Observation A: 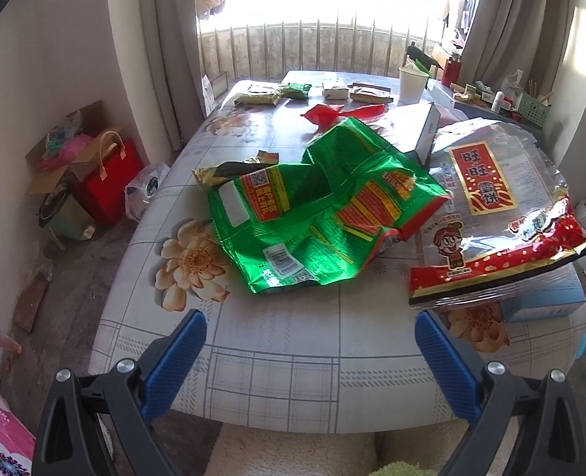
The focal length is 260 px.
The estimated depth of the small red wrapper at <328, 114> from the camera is 383 mm.
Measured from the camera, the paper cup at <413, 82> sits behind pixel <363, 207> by 203 mm.
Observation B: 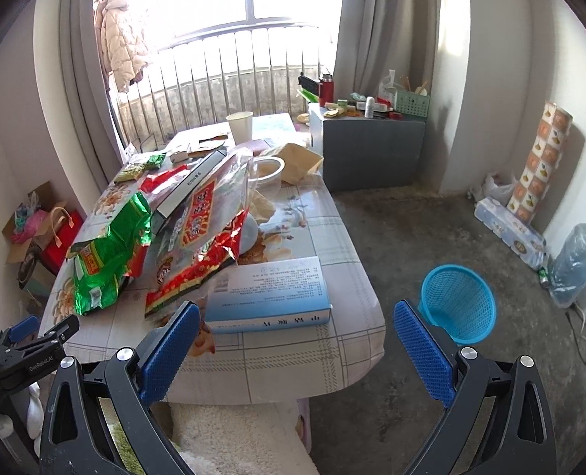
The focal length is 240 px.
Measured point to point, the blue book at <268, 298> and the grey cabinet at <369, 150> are 1047 mm apart.
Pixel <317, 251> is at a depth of 272 mm.
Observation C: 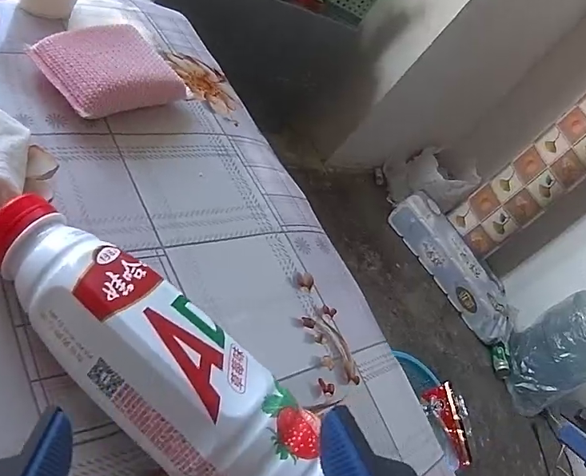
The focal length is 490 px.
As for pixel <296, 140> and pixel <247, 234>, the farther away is pixel <296, 140>.
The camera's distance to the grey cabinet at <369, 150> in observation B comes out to 1060 mm.
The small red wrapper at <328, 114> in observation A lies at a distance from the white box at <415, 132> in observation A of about 161 mm.
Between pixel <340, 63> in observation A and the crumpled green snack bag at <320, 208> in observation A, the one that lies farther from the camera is pixel <340, 63> in observation A.
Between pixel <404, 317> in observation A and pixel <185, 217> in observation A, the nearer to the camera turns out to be pixel <404, 317> in observation A.
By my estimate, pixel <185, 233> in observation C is 302 mm from the camera.
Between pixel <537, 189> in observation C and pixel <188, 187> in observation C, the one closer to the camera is pixel <188, 187> in observation C.
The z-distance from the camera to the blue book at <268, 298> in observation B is 216 mm.
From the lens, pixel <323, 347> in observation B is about 196 mm away.
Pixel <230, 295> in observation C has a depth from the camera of 293 mm.
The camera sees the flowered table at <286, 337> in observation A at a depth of 196 mm.
